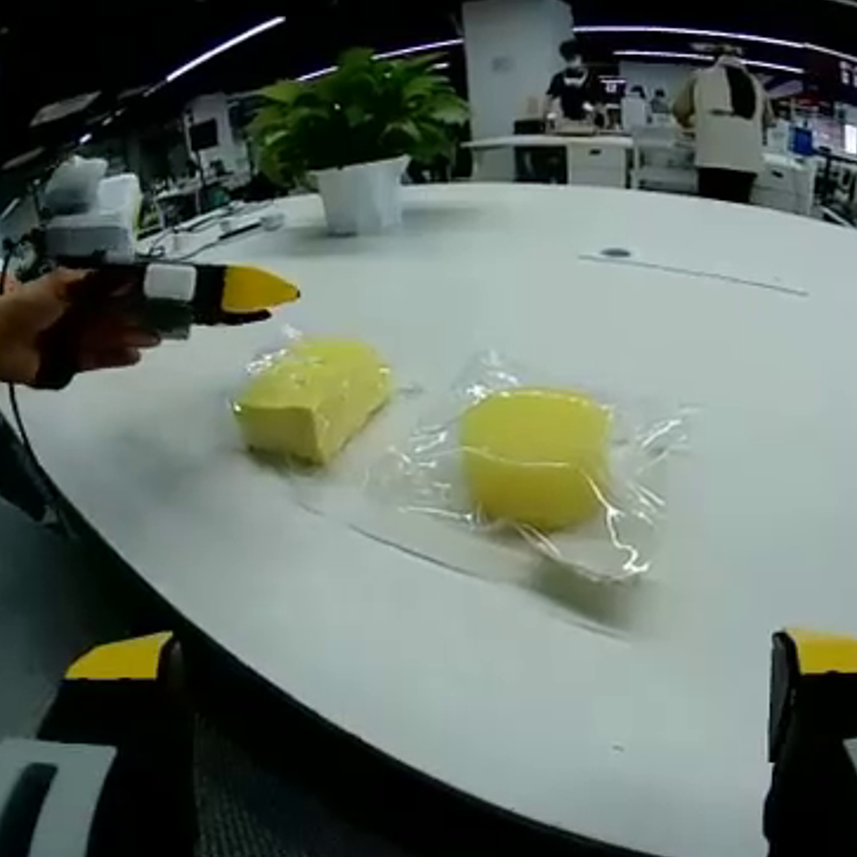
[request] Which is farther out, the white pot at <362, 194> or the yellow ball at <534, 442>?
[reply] white pot
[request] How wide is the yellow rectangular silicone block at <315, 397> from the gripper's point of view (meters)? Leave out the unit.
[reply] 0.099
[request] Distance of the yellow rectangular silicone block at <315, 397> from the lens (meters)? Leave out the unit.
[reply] 0.288
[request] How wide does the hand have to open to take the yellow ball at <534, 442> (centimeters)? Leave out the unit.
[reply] 6.8
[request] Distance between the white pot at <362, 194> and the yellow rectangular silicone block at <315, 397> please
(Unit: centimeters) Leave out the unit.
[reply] 58.4
